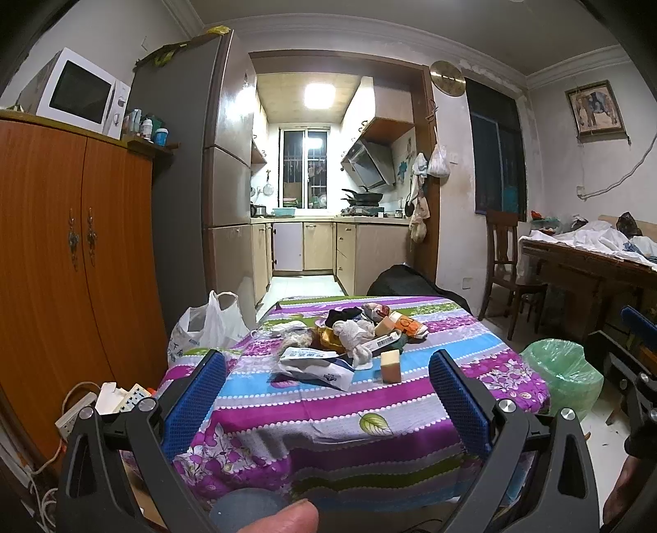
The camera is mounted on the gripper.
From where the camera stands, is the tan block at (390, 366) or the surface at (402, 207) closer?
tan block at (390, 366)
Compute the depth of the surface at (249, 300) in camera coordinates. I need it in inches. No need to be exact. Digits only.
59
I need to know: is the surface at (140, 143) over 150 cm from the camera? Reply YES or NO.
NO
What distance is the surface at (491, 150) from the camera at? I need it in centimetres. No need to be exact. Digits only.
166
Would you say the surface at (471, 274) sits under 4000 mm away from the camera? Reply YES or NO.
YES
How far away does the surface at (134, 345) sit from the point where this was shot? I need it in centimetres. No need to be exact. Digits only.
69
